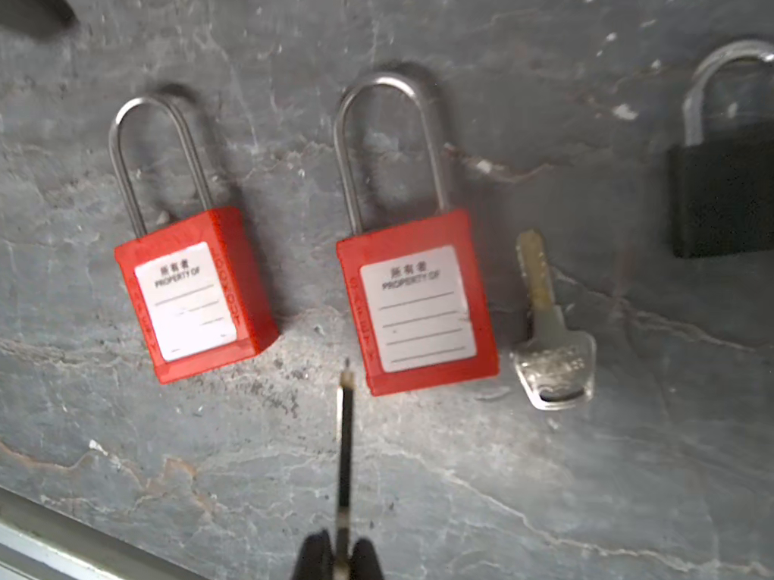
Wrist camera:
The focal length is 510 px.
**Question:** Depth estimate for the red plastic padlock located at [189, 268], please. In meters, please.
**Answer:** Maybe 0.161 m.

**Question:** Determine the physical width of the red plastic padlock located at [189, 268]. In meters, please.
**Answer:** About 0.042 m.

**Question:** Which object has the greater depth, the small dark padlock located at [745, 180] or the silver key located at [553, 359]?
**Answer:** The silver key is further.

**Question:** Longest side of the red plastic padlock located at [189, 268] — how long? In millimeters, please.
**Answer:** close to 92 mm

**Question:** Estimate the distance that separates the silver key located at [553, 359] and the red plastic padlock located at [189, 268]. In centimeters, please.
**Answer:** Looks like 11.6 cm.

